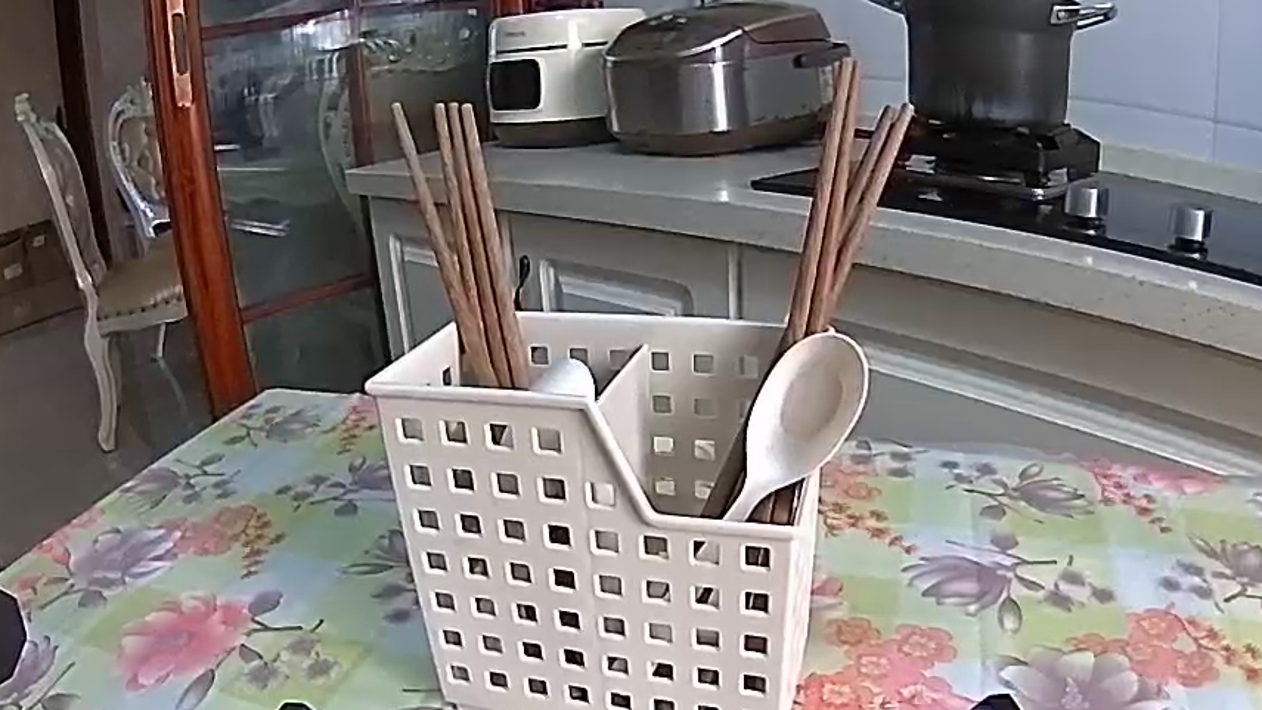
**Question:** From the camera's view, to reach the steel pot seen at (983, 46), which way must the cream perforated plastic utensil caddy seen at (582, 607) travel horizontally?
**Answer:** right

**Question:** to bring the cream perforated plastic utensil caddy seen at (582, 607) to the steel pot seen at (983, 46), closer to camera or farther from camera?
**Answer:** farther

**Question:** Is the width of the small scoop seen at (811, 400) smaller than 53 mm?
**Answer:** yes

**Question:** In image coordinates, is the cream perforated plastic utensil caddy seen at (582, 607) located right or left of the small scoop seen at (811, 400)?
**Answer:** left

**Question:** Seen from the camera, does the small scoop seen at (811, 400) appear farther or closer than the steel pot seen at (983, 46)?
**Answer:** closer

